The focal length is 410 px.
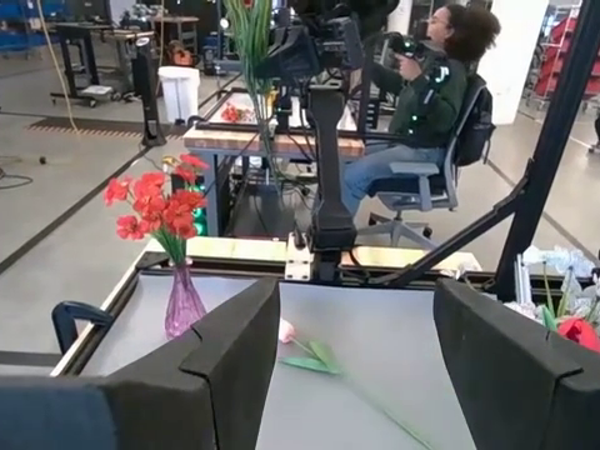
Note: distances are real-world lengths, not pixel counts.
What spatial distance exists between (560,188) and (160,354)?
4.389m

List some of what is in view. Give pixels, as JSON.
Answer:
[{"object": "seated person", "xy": [411, 104]}]

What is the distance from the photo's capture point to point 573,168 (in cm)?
418.1

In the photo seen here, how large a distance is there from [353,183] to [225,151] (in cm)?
57.6

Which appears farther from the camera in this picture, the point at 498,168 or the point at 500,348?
the point at 498,168

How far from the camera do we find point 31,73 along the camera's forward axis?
234.18 inches

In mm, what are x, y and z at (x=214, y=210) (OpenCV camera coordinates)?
(-407, -69, 1974)

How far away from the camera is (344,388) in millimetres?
586

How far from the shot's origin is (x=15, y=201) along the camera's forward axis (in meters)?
2.985

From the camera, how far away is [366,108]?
1802 millimetres

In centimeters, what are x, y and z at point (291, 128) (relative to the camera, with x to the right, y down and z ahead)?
(-3.4, -43.5, 183.1)

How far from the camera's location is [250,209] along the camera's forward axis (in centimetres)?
265.3

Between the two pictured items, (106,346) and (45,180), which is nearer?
(106,346)

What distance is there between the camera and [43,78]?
5.838 m

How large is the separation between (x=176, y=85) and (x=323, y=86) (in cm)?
423.0

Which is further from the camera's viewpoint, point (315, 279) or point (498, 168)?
point (498, 168)

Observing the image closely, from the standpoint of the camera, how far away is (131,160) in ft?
12.352

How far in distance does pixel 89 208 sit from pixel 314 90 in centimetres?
272.6
